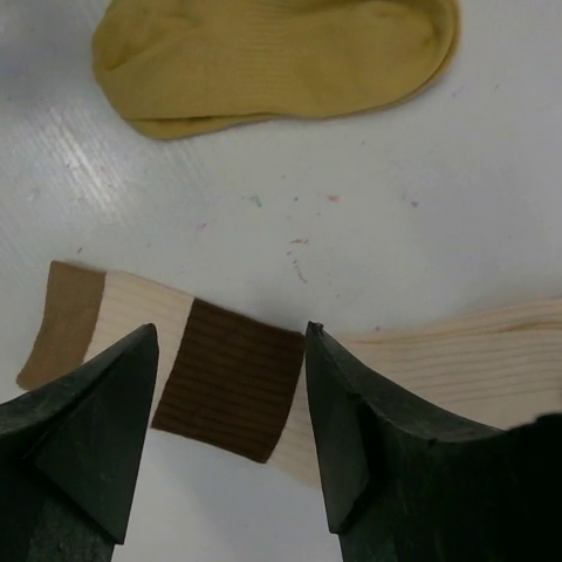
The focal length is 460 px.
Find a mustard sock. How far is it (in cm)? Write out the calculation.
Pixel: (272, 53)
Edge pixels: (93, 69), (441, 69)
Size in the image = 441 − 93 = 348 px
Actual size ≈ 15.9 cm
Distance = focal length × actual size / size in the image = 460 × 15.9 / 348 = 21.0 cm
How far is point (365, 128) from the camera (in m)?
0.226
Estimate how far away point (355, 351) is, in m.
0.248
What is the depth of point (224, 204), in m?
0.234
